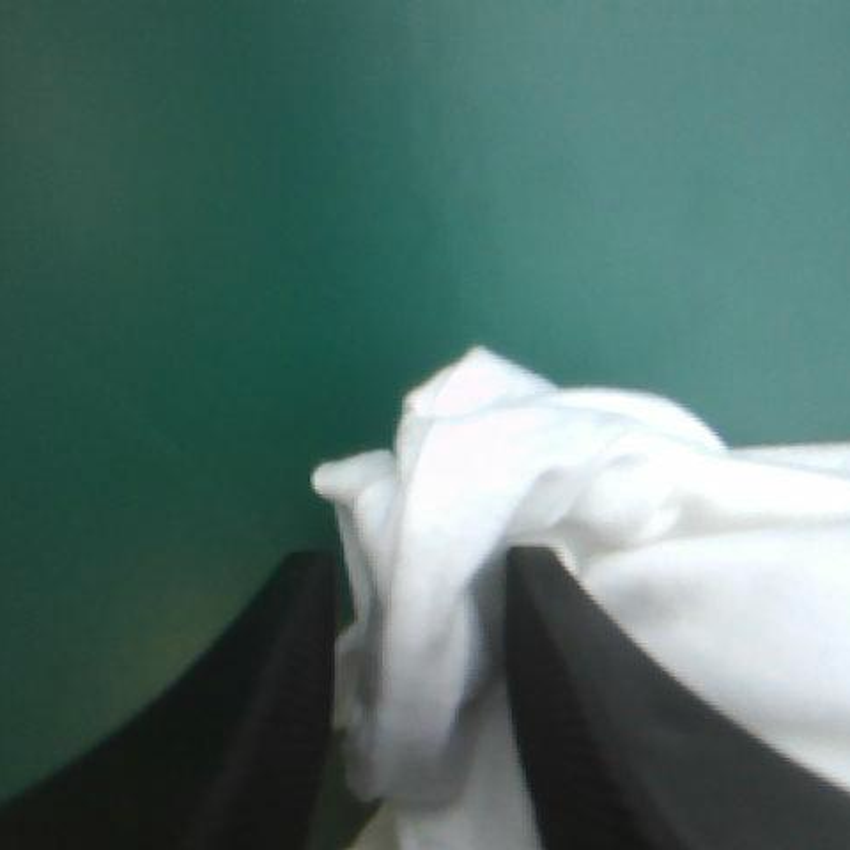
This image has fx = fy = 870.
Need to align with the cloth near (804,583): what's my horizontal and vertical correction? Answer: 5.3 cm right, 0.2 cm up
